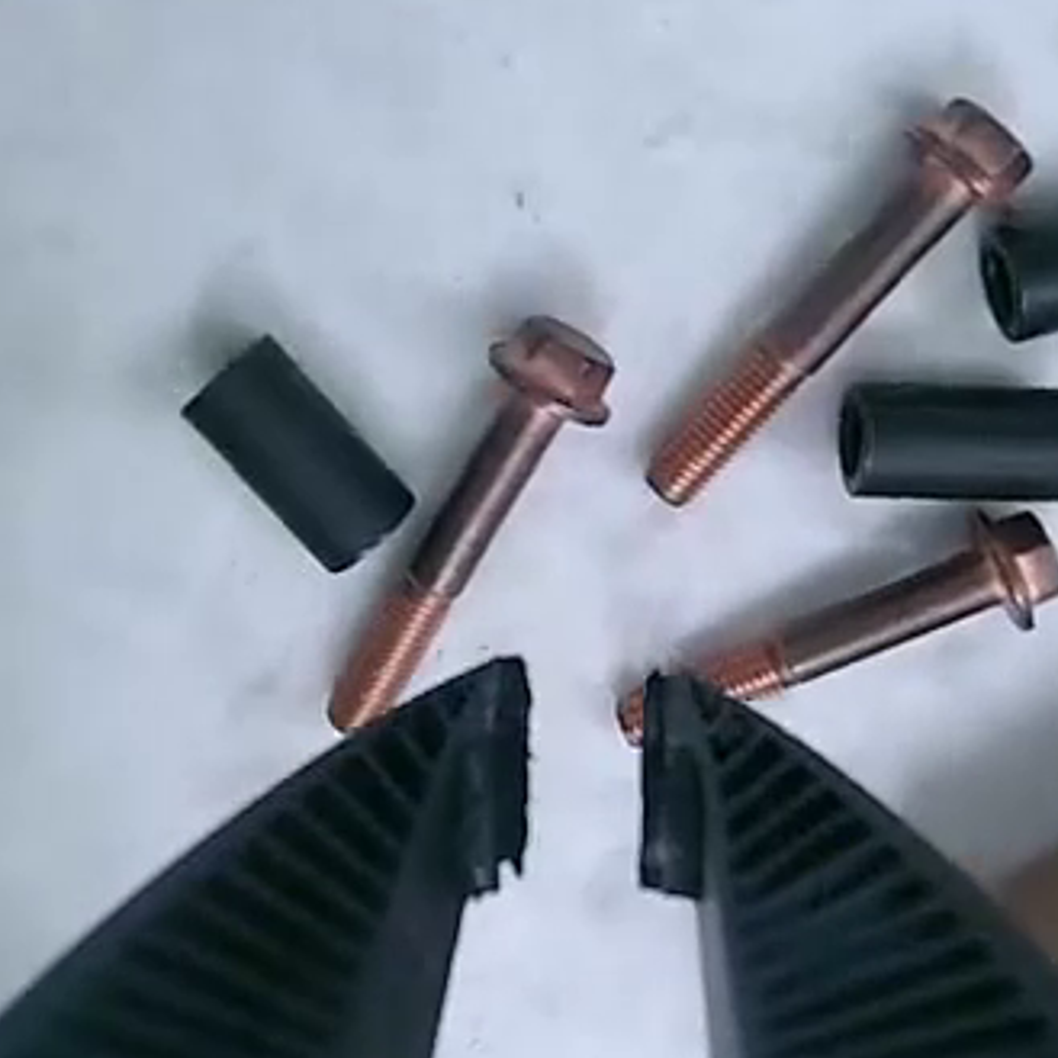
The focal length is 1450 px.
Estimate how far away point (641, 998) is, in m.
0.256
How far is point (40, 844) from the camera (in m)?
0.245
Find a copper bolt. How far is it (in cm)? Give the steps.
Pixel: (972, 162)
Endpoints: (654, 453), (1000, 125)
Span in the image = sqrt((1000 - 654)**2 + (453 - 125)**2) = 477 px
True span ~ 6.8 cm
Depth = focal length * true span / span in the image = 1450 * 6.8 / 477 = 20.7 cm
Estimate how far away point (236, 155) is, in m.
0.217
